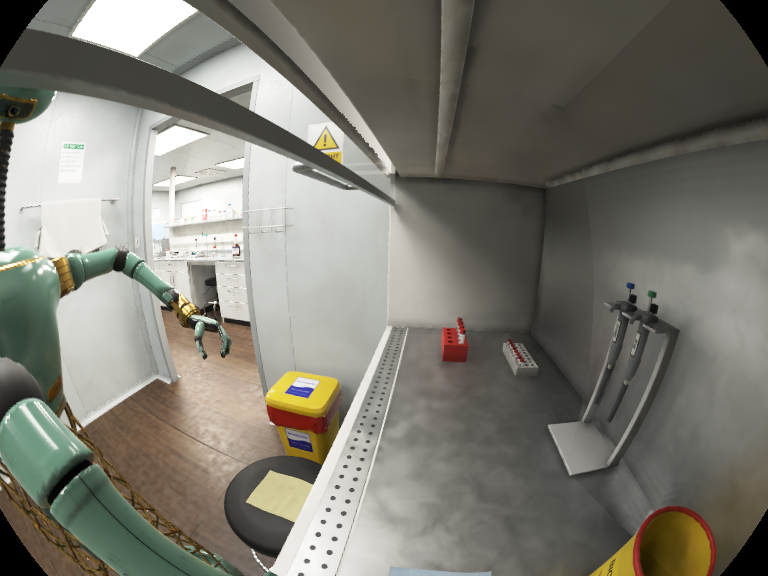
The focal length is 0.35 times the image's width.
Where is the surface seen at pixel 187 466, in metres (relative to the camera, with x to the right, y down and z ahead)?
(-1.109, 1.007, 0.973)

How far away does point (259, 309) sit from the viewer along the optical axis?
4.366 feet

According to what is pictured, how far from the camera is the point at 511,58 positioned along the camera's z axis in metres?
0.180

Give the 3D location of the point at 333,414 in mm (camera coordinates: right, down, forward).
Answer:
(-231, 580, 1115)

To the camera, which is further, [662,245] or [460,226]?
[460,226]

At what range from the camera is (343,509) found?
312mm

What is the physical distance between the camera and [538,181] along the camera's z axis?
0.767 m

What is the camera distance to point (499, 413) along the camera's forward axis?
54.2 cm

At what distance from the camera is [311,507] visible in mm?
310

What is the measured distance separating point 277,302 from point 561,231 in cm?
130.2

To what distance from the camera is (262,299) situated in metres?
1.313

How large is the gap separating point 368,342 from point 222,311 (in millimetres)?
2683

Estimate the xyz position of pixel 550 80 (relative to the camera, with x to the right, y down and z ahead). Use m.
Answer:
(0.192, -0.240, 0.199)

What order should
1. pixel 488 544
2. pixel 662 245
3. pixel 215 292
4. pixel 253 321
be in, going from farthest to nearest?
pixel 215 292 → pixel 253 321 → pixel 662 245 → pixel 488 544

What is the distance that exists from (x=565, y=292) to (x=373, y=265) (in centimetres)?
78.1

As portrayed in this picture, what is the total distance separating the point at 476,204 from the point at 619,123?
707mm

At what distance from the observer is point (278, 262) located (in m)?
1.247

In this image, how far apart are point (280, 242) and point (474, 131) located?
1.048 meters

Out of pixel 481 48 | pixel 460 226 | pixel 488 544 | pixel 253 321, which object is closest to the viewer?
pixel 481 48

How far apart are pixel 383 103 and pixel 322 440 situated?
1251mm

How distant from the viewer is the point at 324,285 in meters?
1.231

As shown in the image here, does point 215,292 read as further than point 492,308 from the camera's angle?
Yes
